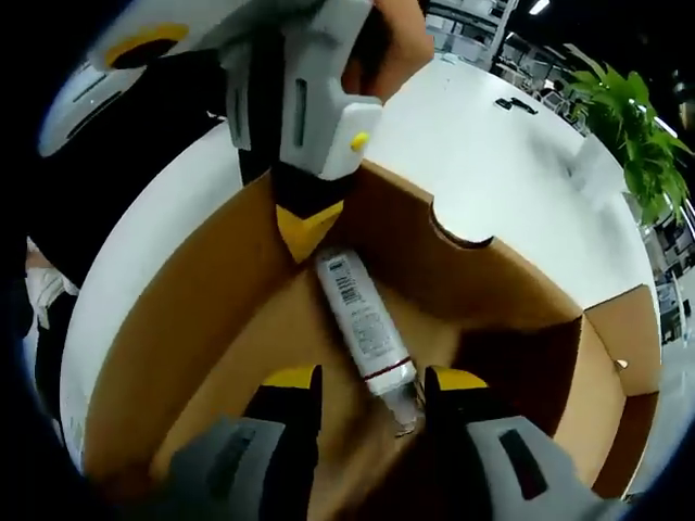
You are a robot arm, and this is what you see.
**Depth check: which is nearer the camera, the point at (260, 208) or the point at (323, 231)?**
In the depth comparison of the point at (260, 208) and the point at (323, 231), the closer one is the point at (260, 208).

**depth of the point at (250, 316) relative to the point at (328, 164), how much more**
The additional distance from the camera to the point at (250, 316), beyond the point at (328, 164), is 6.6cm.

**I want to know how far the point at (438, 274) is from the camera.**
Measured from the camera, the point at (438, 274) is 11.8cm away.

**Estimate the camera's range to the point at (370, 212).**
The range from the camera to the point at (370, 212) is 11.0cm.

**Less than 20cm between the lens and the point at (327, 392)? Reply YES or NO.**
YES

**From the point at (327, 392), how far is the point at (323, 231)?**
The point at (327, 392) and the point at (323, 231) are 10.0cm apart.

